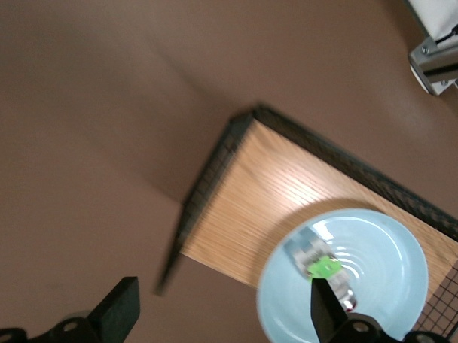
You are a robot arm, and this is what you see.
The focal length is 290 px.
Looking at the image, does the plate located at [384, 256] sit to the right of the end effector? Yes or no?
Yes.
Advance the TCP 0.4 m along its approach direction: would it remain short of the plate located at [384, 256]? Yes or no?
No.
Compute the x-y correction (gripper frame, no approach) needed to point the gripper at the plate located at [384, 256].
Right by 0.165 m; down by 0.032 m.
